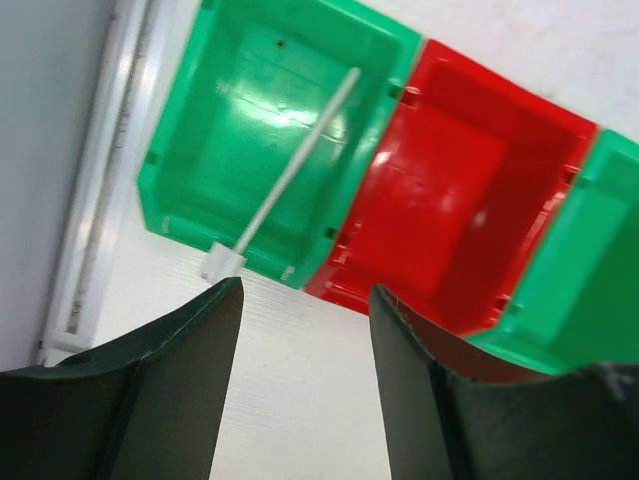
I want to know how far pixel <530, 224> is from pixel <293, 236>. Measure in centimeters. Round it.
They're about 17cm apart.
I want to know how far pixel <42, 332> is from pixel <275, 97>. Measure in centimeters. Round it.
They're about 29cm apart.
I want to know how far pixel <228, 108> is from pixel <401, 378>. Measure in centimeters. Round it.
They're about 25cm apart.
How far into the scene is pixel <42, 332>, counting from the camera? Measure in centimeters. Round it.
That's 34cm.
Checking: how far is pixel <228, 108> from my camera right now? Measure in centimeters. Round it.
Estimated at 29cm.
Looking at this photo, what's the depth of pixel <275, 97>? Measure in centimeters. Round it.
Around 29cm.
